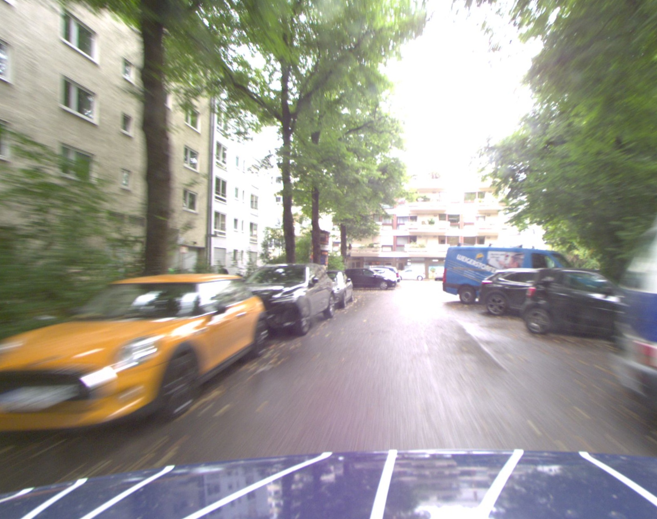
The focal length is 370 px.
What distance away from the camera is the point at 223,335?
5244 mm

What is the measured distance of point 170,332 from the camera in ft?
14.9

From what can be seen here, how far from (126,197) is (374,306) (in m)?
14.1

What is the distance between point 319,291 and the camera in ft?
32.7

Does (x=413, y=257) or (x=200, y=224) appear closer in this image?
(x=200, y=224)

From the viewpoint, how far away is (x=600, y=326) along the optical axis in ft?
22.1

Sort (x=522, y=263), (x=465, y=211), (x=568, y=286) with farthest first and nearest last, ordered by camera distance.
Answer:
(x=465, y=211)
(x=522, y=263)
(x=568, y=286)

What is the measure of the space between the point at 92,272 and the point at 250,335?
9.74 ft

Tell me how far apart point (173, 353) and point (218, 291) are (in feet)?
5.43

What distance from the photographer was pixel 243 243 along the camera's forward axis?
112 ft

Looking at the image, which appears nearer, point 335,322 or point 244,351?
point 244,351

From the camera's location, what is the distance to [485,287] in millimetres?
10979

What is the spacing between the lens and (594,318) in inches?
269

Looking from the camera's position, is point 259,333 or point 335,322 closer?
point 259,333

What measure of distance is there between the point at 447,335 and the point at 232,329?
5034 mm

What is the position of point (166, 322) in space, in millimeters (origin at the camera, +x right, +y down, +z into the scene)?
(-2224, 898, 5780)

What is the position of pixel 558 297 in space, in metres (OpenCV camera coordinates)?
(5.02, 0.84, 7.34)

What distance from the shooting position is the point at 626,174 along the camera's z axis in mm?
11838

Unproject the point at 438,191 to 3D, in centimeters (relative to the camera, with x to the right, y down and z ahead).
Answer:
(1405, -860, 4528)

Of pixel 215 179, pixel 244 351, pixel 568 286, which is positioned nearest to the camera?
pixel 244 351

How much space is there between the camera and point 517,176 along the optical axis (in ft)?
58.9

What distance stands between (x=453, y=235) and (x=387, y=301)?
35472 millimetres

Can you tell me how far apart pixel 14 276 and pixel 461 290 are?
1272 cm
